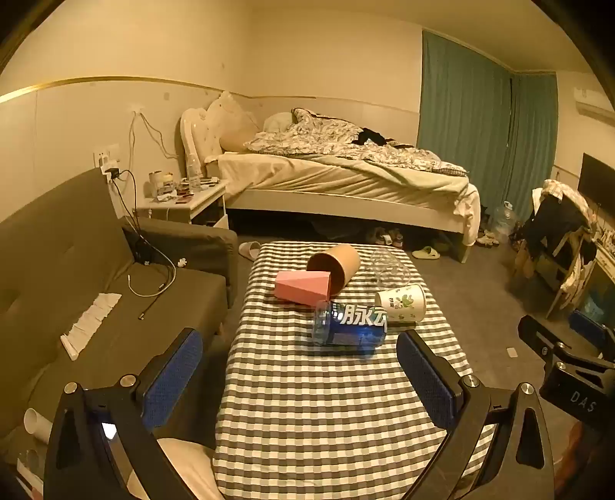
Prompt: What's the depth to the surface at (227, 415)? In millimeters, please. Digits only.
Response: 252

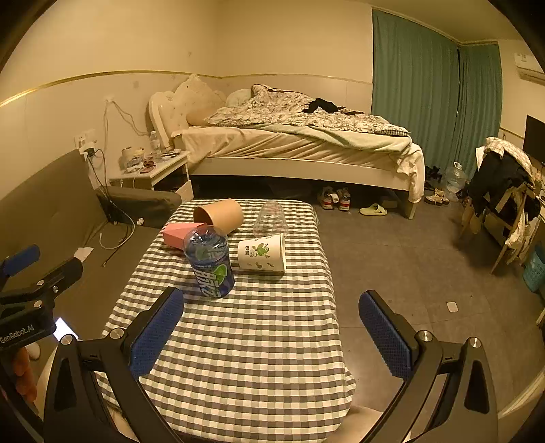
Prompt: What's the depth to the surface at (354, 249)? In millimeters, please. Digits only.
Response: 1222

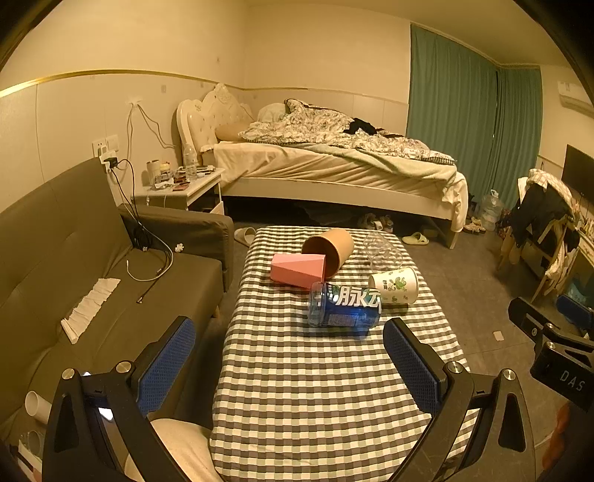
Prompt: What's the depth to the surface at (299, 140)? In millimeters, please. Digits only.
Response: 1399

